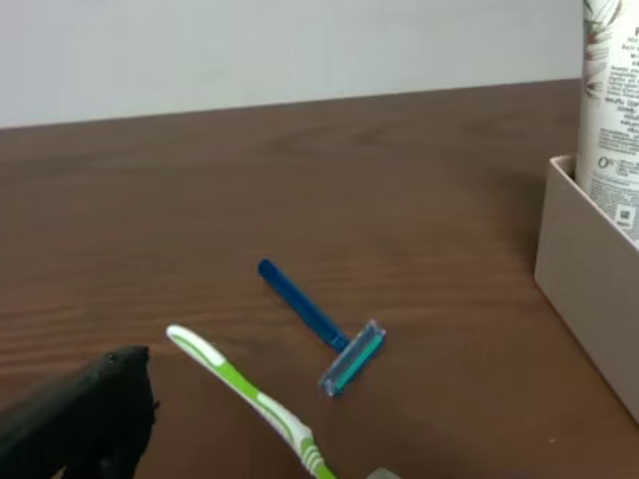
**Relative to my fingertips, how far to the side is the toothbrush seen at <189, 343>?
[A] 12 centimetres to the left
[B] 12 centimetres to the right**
A

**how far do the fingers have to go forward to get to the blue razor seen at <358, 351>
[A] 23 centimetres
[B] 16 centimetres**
B

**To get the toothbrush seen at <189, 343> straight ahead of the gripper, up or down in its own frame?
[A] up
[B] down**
B

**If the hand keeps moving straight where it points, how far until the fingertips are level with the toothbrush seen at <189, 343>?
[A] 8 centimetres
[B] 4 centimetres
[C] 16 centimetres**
C

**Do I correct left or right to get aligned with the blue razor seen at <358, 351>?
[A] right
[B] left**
B

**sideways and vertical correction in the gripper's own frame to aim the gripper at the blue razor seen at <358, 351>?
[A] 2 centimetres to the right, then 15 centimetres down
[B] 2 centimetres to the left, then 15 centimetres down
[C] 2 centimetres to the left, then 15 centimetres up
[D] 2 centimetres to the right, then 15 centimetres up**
B

